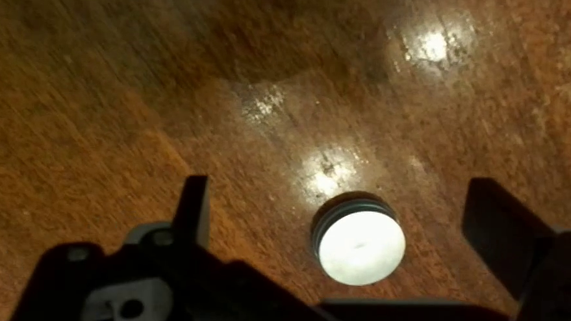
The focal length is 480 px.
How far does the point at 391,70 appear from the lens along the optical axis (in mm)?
209

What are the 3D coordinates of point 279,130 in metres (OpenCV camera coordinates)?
(-0.003, -0.014, 0.213)

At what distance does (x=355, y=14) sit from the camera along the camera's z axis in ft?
0.65

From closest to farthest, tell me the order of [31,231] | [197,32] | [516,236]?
[516,236], [197,32], [31,231]

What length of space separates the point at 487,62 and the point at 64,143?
0.19 m

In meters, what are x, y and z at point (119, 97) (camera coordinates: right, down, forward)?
(-0.071, -0.027, 0.197)

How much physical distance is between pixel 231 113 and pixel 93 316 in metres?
0.12

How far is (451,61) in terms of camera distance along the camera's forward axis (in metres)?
0.21

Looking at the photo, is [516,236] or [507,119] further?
[507,119]

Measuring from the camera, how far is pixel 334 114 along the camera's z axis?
0.21 meters

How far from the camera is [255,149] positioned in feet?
0.70

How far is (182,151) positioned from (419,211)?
0.12 meters

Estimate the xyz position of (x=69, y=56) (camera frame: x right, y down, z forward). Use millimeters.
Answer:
(-89, -43, 188)

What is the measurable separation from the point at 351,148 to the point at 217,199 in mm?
66

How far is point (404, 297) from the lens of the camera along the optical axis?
25.9 cm

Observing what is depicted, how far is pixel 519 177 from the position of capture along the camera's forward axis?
239 mm

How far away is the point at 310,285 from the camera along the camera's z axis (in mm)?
249

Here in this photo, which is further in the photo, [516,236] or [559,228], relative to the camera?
[559,228]

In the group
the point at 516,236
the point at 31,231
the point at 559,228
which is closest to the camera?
the point at 516,236

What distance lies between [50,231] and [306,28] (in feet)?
0.49

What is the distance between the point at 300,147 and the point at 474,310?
12.7cm

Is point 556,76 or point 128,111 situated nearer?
point 128,111

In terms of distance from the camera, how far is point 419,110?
8.59 inches
